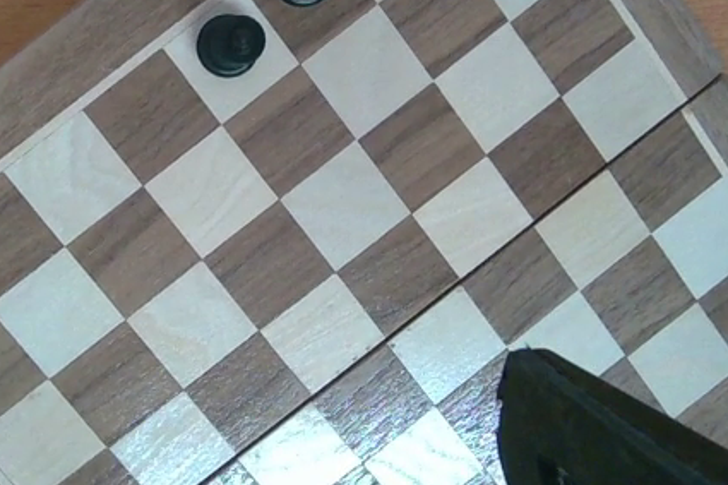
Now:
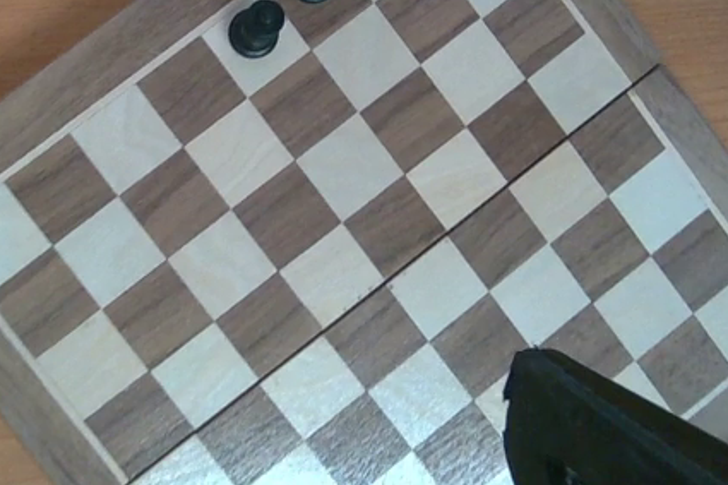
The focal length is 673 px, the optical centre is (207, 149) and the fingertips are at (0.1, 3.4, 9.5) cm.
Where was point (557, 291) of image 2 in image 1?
[587, 344]
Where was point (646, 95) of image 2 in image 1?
[703, 112]
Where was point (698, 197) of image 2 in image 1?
out of view
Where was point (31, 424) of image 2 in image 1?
out of view
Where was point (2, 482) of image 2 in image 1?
out of view
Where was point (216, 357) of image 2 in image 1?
[186, 429]
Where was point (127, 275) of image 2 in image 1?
[79, 338]
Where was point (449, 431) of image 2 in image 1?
out of view
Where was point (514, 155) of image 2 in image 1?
[543, 187]
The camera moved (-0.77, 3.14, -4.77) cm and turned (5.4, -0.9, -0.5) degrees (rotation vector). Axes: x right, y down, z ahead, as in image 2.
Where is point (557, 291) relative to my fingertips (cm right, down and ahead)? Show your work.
In image 1: (587, 344)
Lens distortion: small
Without the rotation = (587, 344) rotated by (-5.4, 0.9, 0.5) degrees = (612, 421)
Parallax in y = 421 − 291 = 130 px
Pixels from centre = 421 − 149 = 272 px
Depth = (focal length × move down − pixels from centre × move ahead) / parallax = (673 × 3.14 − 272 × (-4.77)) / 130 = (2113.22 − (-1297.44)) / 130 = 3410.66 / 130 = 26.2 cm
Right of the camera ≈ 13.8 cm
Down from the camera ≈ 5.6 cm
Offset = (right, down, depth) − fingertips = (13.8, 5.6, 26.2) − (0.1, 3.4, 9.5) = (13.7, 2.2, 16.7) cm
Between the fingers? no
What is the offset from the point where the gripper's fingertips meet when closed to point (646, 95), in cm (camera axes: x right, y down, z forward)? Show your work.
In image 1: (703, 112)
Lens distortion: small
Without the rotation = (703, 112) rotated by (-5.4, 0.9, 0.5) degrees = (719, 180)
Parallax in y = 180 − 95 = 85 px
Pixels from centre = 180 − 149 = 31 px
Depth = (focal length × move down − pixels from centre × move ahead) / parallax = (673 × 3.14 − 31 × (-4.77)) / 85 = (2113.22 − (-147.87)) / 85 = 2261.09 / 85 = 26.6 cm
Right of the camera ≈ 17.6 cm
Down from the camera ≈ -2.2 cm
Offset = (right, down, depth) − fingertips = (17.6, -2.2, 26.6) − (0.1, 3.4, 9.5) = (17.5, -5.6, 17.1) cm
Between the fingers? no
